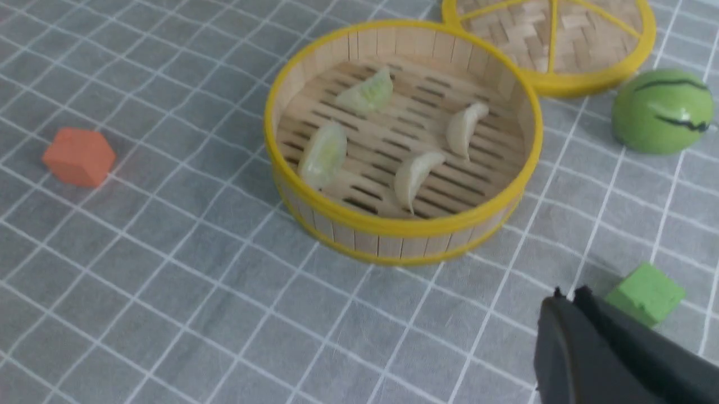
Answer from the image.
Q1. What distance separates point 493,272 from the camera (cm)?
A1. It's roughly 40.0 centimetres from the lens.

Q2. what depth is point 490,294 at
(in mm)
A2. It's 390 millimetres away.

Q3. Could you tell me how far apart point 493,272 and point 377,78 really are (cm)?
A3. That's roughly 19.8 centimetres.

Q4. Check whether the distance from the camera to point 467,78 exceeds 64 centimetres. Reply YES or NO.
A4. NO

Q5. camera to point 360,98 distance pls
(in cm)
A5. Estimated at 46.0 centimetres.

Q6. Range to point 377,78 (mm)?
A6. Roughly 455 millimetres from the viewpoint.

